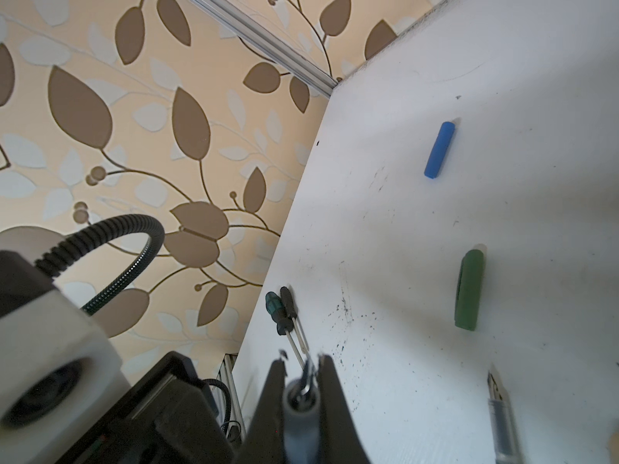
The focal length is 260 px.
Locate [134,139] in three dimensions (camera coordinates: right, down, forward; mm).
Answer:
(-385, -190, 550)

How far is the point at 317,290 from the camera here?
0.411m

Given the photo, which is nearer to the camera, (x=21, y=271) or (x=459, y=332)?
(x=21, y=271)

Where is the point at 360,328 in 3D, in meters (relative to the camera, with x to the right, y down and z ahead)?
(0.058, 0.103, 0.305)

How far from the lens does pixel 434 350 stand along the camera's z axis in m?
0.225

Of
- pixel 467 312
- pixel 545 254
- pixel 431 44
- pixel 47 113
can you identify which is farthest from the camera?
pixel 47 113

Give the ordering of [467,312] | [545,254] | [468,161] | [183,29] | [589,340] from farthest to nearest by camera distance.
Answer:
[183,29], [468,161], [467,312], [545,254], [589,340]

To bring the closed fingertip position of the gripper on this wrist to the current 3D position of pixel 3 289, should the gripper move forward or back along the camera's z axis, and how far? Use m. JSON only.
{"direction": "back", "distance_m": 0.031}

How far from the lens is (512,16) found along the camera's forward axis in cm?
26.7

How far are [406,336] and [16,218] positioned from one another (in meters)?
0.713

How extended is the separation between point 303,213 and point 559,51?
1.373 feet

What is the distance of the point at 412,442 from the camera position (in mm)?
217

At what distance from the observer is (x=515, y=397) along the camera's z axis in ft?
0.565

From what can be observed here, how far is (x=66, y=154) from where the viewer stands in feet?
1.655

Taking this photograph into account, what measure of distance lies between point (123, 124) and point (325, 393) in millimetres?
670

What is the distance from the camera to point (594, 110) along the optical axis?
0.604 ft

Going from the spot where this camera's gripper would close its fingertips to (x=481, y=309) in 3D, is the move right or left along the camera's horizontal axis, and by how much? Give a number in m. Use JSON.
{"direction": "right", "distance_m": 0.135}

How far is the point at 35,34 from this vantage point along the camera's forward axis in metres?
0.467

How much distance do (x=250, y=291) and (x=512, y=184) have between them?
1.999 ft

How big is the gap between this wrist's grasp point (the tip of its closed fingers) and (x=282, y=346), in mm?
377

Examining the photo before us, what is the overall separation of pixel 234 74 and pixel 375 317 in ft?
2.021

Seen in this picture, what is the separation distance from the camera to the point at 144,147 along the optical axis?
1.836 ft

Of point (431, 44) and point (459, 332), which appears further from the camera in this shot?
point (431, 44)

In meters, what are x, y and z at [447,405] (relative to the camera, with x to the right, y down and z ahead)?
(0.103, 0.122, 0.204)

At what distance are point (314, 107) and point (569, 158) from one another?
624 millimetres

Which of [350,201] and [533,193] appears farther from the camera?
[350,201]

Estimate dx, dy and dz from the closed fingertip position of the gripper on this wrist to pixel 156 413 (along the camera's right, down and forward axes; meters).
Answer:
(-0.065, 0.029, 0.022)
